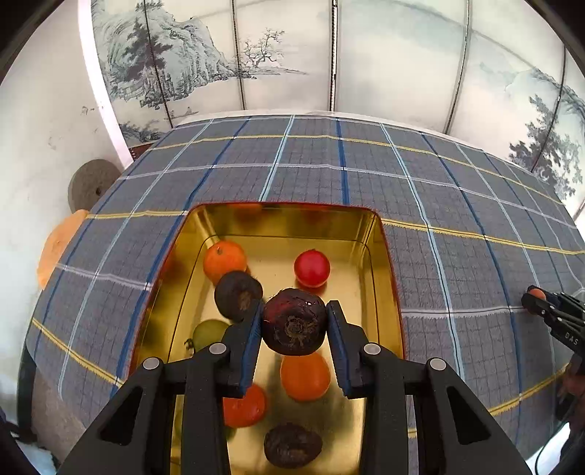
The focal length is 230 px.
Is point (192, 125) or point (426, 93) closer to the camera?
point (192, 125)

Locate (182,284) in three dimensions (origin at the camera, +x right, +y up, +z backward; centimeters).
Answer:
(-10.0, -3.4, -18.4)

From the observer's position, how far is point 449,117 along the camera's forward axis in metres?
0.63

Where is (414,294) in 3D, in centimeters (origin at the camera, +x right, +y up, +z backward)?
(11.4, -4.5, -18.7)

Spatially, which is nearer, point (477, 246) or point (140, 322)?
point (140, 322)

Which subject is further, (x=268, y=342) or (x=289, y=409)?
(x=289, y=409)

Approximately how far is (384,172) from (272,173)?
0.550 feet

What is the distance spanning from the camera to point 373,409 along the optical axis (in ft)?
0.16

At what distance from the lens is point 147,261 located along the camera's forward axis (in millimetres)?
219

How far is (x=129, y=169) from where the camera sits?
361 millimetres

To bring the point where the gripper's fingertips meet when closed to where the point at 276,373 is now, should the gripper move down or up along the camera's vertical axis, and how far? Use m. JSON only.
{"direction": "down", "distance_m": 0.062}

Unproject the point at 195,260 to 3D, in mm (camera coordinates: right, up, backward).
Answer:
(-96, -13, -206)

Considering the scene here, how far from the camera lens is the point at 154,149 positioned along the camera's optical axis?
40.6 centimetres

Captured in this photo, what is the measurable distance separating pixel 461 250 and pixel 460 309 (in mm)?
82

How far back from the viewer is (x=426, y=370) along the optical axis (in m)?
0.06

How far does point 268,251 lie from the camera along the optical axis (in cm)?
22.1

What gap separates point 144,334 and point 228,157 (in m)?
0.30

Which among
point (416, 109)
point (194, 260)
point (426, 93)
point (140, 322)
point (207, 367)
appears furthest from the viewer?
point (416, 109)

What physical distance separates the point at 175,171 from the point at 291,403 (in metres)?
0.37

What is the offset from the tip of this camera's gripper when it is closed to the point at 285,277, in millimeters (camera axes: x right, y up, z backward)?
(-7, 7, -73)

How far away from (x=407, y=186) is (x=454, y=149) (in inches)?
10.70

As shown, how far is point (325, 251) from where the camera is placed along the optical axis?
21.9 cm

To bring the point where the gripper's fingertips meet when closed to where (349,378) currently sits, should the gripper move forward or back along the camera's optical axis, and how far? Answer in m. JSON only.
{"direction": "back", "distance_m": 0.064}

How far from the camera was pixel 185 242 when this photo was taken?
0.19 m

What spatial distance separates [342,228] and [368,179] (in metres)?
0.13

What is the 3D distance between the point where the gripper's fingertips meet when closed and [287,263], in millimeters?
84

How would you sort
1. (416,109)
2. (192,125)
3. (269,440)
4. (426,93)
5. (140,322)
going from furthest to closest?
(416,109) → (426,93) → (192,125) → (140,322) → (269,440)
